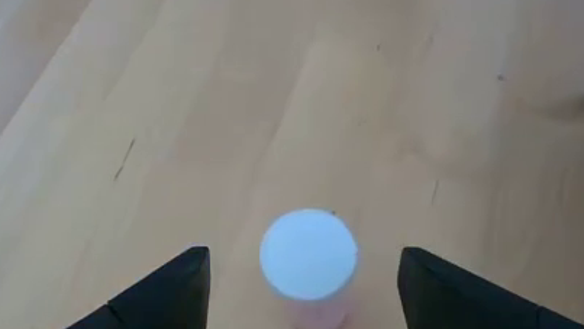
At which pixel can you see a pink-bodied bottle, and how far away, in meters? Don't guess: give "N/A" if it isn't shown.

(310, 267), 0.127 m

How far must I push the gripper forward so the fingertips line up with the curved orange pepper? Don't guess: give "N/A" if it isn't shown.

N/A

